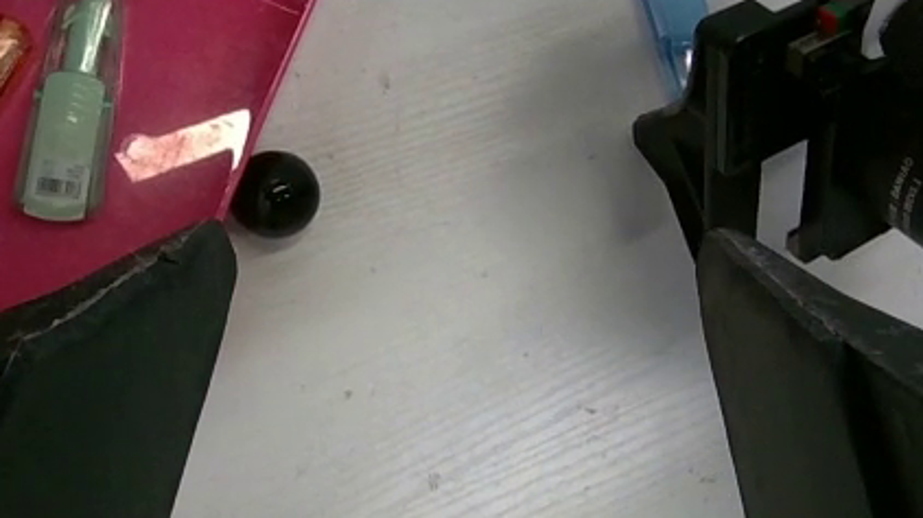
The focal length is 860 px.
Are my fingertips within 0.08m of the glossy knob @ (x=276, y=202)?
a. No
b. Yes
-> a. No
